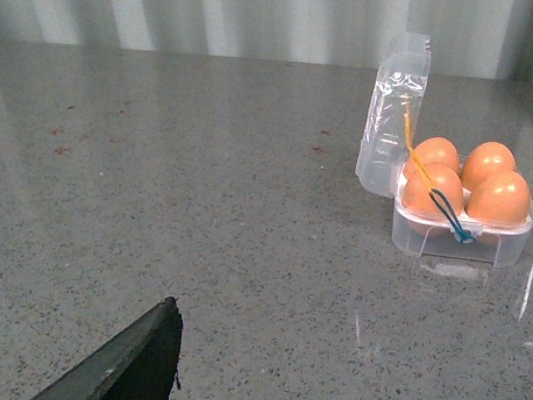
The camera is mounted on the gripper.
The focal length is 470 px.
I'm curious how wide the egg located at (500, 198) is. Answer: 40mm.
